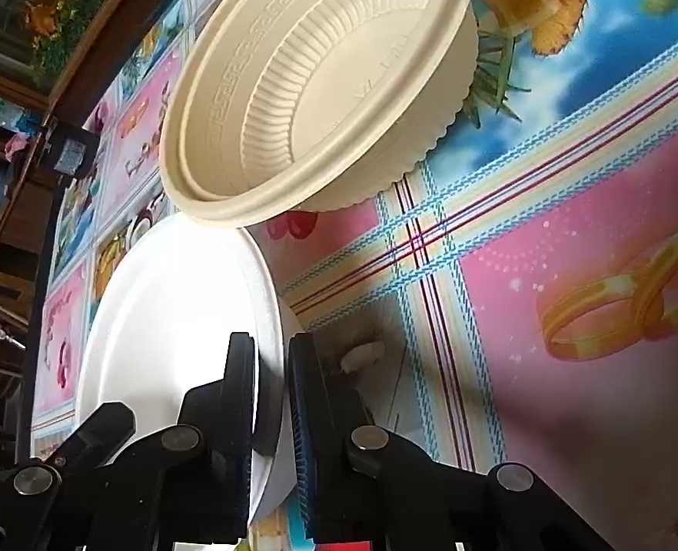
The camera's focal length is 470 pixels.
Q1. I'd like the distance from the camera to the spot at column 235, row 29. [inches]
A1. The spot at column 235, row 29 sits about 7.3 inches away.

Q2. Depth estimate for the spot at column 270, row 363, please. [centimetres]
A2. 11.1 centimetres.

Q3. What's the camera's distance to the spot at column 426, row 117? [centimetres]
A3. 11.9 centimetres or so.

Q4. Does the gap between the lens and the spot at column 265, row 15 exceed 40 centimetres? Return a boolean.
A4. False

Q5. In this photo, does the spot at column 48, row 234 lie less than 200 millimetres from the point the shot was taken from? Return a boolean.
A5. False

